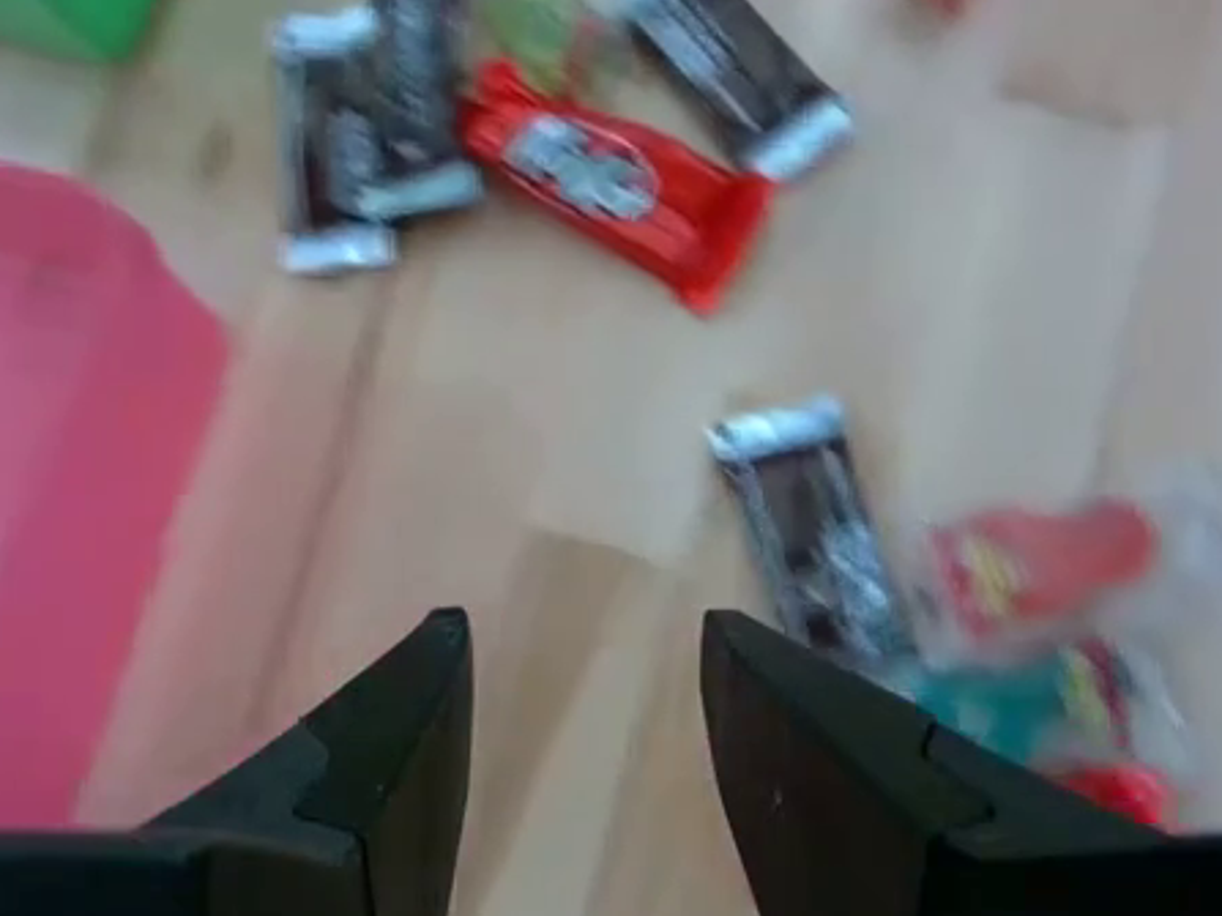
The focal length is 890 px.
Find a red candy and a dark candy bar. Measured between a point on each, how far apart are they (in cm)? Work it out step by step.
Red candy: at (605, 170), depth ≈ 23.1 cm
Dark candy bar: at (783, 455), depth ≈ 21.9 cm
Gap in the image plane ≈ 8.6 cm
Depth gap = 23.1 - 21.9 = 1.2 cm
Distance = √(gap in the image plane² + depth gap²) = √(8.6² + 1.2²) = 8.7 cm
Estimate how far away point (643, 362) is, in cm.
23.7
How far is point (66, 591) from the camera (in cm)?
21.5
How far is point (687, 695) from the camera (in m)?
0.221
